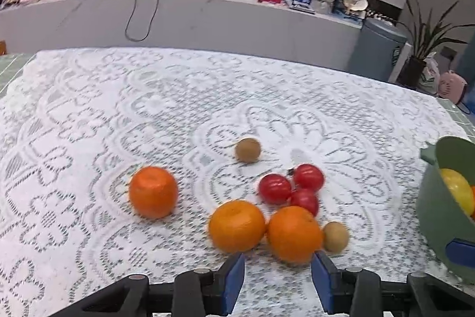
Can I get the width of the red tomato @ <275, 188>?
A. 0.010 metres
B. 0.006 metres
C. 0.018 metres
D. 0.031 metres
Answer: D
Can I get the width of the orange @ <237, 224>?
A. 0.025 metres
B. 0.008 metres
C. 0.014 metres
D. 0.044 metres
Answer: D
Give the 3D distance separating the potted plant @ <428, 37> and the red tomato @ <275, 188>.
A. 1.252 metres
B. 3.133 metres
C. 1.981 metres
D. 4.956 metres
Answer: C
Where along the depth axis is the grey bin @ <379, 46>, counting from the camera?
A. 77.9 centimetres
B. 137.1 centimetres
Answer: B
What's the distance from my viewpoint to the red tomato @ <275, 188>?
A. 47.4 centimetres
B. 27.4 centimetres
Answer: B
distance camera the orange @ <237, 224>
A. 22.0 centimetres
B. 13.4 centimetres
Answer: A
